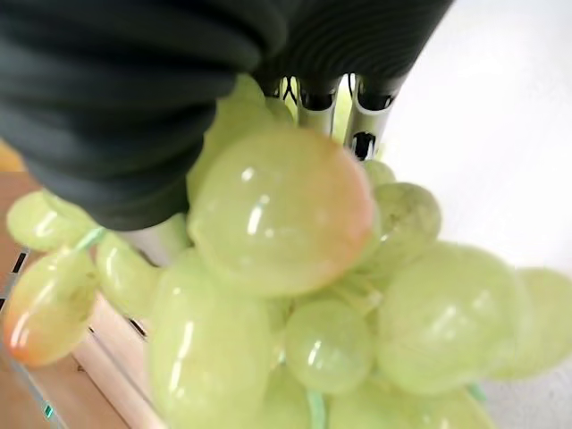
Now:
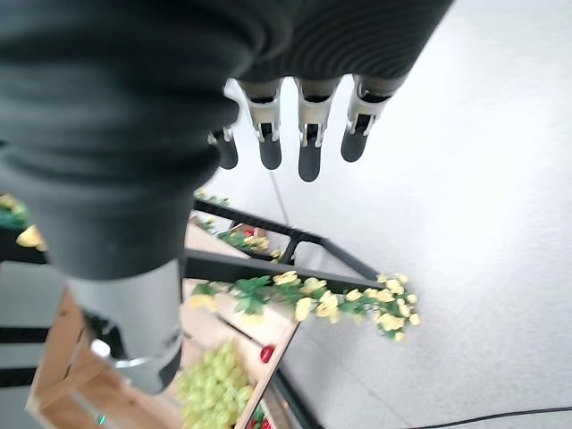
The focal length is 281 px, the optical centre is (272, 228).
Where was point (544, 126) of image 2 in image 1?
out of view
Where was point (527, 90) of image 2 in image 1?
out of view
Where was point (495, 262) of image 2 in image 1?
out of view
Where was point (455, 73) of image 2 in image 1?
out of view
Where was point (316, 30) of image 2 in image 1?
on the gripper
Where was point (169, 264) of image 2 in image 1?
on the gripper
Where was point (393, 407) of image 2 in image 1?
out of view
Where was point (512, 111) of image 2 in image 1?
out of view
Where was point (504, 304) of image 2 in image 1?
out of view
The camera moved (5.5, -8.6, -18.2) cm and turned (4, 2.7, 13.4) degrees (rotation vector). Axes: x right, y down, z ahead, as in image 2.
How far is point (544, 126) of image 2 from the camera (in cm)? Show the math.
Same point in image 1: out of view, so can't triangulate
Depth by eye ≈ 59.8 cm
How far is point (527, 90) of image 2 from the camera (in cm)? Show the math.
Same point in image 1: out of view, so can't triangulate
Depth by eye ≈ 62.7 cm
